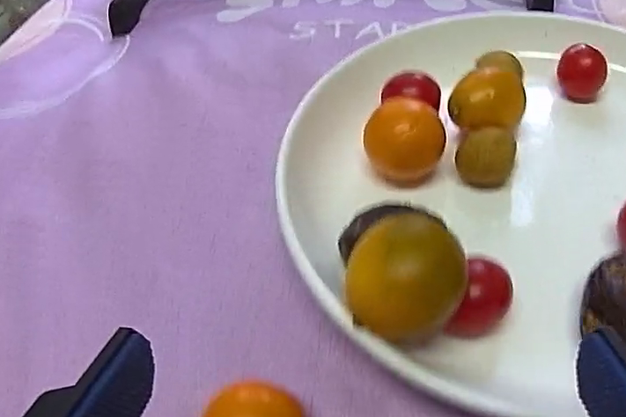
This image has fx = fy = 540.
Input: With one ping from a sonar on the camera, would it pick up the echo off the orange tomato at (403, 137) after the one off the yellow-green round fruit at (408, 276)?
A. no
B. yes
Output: B. yes
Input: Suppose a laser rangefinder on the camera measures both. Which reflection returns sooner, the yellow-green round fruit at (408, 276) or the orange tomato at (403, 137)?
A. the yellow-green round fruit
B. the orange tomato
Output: A. the yellow-green round fruit
